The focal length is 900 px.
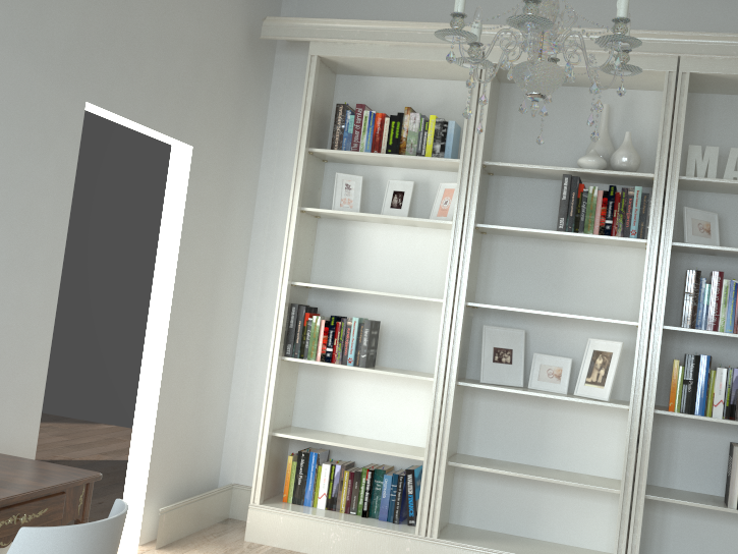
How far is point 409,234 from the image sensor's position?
16.7 feet

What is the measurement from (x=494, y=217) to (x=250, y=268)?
1466mm

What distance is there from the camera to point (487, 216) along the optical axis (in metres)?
4.95

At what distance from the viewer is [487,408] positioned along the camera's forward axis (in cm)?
488

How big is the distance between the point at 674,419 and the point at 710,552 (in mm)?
677

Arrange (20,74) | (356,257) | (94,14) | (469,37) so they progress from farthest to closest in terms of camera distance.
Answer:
(356,257) > (94,14) > (20,74) > (469,37)

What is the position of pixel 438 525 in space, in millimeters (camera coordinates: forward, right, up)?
(4538, 348, -1246)

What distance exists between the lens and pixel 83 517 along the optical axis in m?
2.97

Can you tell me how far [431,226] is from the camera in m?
4.94

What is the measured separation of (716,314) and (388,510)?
76.7 inches

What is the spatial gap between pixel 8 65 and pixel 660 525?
3679 mm

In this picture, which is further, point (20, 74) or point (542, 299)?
point (542, 299)

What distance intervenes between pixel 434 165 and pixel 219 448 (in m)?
2.04

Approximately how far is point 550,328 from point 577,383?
0.37m

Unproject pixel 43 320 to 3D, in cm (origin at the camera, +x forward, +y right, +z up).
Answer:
(364, -129, -17)

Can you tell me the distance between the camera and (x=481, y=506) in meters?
4.86

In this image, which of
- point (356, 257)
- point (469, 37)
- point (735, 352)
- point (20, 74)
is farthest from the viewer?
point (356, 257)

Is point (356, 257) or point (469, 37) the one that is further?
point (356, 257)

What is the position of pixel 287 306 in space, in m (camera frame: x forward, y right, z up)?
(4.90, -0.44, -0.16)

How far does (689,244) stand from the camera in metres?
4.31

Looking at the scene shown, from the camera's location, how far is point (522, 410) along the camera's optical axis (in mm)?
4823

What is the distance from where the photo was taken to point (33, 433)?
3.66 meters

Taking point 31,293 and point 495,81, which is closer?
point 31,293
